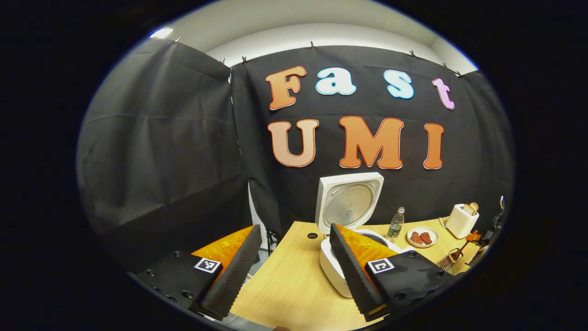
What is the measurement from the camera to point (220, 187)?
755mm

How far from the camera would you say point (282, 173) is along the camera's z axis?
0.983 metres

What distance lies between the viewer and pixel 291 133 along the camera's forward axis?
2.822 ft

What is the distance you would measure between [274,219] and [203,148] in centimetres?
81.6

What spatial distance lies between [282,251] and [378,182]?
535 mm

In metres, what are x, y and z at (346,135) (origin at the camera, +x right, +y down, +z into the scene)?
(0.277, -0.197, 0.741)

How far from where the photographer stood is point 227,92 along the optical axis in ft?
2.938

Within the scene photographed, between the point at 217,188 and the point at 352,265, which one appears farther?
the point at 217,188

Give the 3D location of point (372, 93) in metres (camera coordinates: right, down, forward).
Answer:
(0.433, -0.469, 0.639)

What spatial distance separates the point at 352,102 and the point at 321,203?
643mm

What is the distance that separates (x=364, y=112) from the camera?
2.238 feet

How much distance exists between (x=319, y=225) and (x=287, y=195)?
58.1 centimetres

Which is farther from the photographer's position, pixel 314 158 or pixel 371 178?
pixel 314 158

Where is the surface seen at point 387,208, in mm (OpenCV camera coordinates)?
(553, 281, 725)

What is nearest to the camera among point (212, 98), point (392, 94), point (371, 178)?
point (371, 178)

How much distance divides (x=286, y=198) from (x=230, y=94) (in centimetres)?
100.2

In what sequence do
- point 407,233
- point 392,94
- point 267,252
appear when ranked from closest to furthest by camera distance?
1. point 407,233
2. point 392,94
3. point 267,252

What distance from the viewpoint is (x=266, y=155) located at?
1.014 m

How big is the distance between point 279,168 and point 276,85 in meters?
0.646

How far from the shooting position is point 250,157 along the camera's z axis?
100.9 cm

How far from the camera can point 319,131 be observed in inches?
31.18

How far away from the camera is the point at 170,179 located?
1.492 feet

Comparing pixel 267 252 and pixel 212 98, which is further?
pixel 267 252
